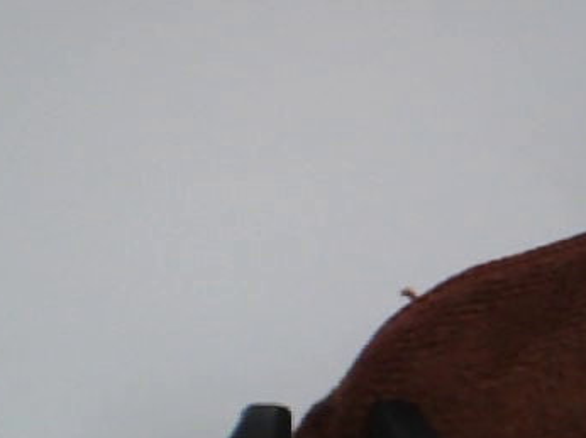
From the lens, the spot at (237,300) is about 28.8 centimetres away.
In the real scene, the spot at (388,0) and the spot at (276,322) are separated by 26.5 centimetres, point to point.
Between the spot at (380,262) and the spot at (219,173), the one lying at greater depth is the spot at (219,173).
